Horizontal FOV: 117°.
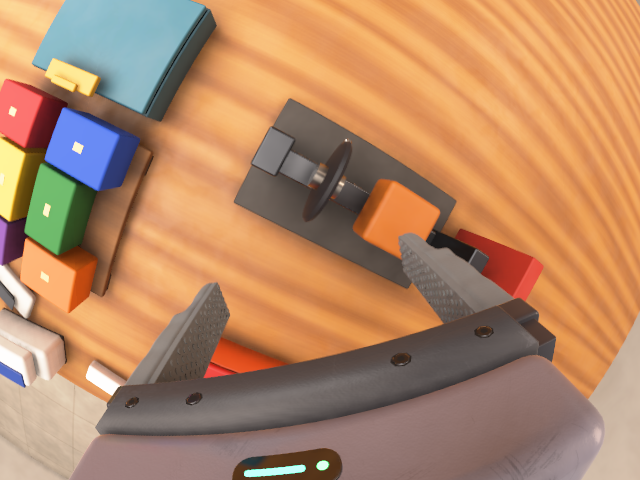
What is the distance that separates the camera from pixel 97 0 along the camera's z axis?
193 mm

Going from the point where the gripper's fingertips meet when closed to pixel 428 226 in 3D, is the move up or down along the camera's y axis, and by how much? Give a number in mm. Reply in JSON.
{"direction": "up", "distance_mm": 33}

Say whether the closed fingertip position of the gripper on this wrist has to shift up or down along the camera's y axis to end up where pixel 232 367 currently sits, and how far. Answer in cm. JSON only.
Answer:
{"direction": "down", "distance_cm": 11.1}

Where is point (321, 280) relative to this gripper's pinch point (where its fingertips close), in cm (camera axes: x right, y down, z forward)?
(0.7, 2.3, 16.3)

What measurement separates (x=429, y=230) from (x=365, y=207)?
5.5cm

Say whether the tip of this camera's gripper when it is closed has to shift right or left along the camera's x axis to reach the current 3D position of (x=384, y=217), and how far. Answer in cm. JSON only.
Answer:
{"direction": "right", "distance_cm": 5.3}

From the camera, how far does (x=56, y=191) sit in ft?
0.721

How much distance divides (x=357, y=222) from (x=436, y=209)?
6.4 cm

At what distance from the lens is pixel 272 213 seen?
0.312m

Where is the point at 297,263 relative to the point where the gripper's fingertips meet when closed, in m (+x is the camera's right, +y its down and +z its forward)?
(-0.019, 0.003, 0.154)

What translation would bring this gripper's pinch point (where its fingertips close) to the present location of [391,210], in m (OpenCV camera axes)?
(0.058, -0.044, 0.042)

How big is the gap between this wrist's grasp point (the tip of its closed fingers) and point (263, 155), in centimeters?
8.6

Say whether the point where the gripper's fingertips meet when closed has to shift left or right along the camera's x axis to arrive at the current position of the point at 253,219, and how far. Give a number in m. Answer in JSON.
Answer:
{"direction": "left", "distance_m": 0.064}

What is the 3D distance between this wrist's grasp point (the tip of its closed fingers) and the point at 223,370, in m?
0.179

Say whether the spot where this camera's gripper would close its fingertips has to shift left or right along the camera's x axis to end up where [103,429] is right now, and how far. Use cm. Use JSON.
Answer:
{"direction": "left", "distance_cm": 5.0}

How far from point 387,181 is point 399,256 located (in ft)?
0.192

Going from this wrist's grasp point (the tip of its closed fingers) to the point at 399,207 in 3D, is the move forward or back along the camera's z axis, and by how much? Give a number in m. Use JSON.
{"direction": "forward", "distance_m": 0.042}

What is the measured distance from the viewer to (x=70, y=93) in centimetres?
25.2

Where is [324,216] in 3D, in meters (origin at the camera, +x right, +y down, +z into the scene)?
(0.005, -0.024, 0.320)

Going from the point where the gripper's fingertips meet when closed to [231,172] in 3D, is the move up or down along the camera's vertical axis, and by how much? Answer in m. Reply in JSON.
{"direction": "up", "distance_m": 0.091}
